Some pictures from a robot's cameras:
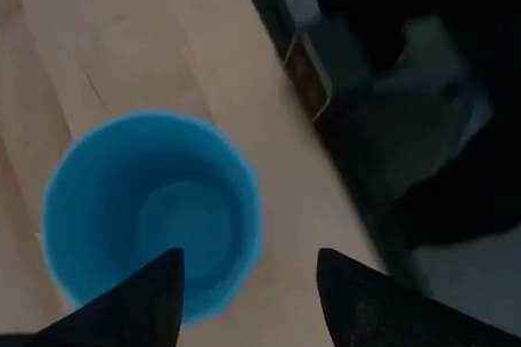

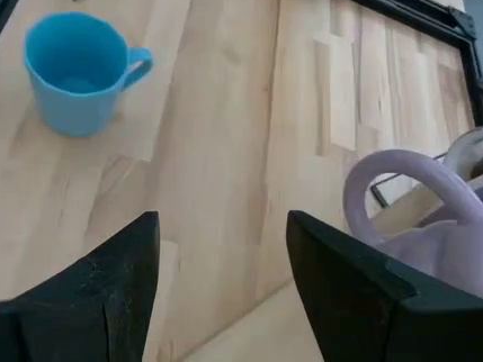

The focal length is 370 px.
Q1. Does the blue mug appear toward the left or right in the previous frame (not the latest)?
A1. Left.

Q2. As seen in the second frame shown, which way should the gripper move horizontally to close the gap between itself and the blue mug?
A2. Left.

